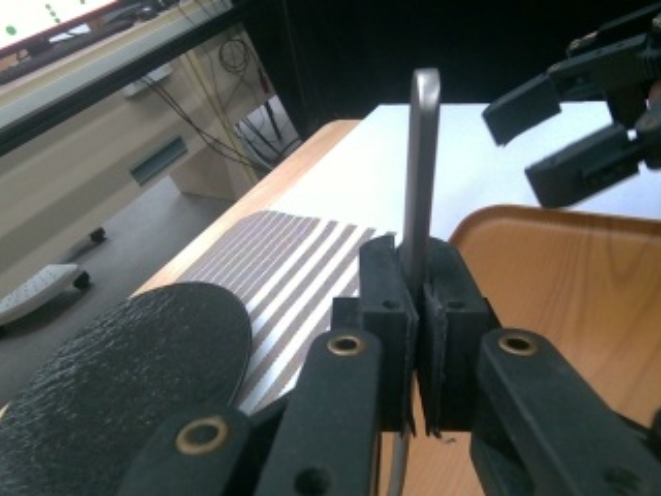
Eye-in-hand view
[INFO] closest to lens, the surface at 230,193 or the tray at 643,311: tray at 643,311
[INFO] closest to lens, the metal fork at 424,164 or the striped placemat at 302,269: metal fork
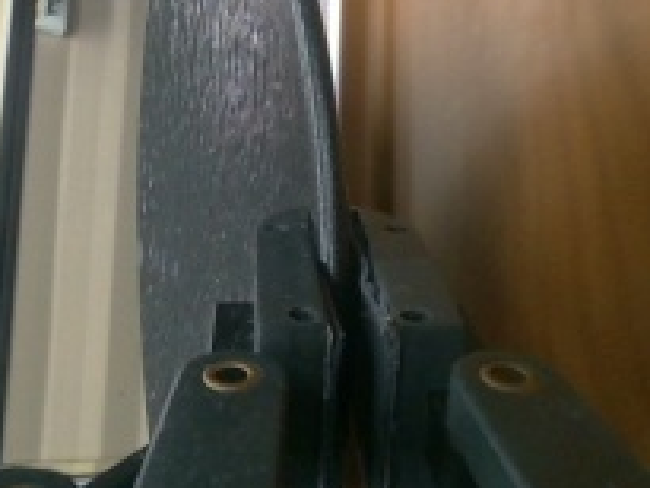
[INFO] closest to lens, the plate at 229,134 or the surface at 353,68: plate at 229,134
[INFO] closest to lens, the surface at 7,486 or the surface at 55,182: surface at 7,486
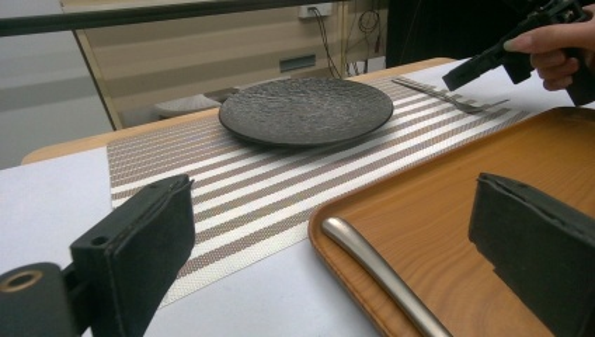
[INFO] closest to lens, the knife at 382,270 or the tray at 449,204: knife
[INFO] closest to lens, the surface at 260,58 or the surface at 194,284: surface at 194,284
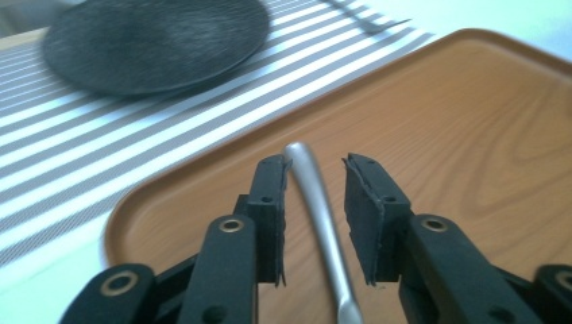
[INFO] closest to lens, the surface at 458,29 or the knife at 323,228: knife at 323,228
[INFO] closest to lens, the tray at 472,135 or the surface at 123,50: tray at 472,135
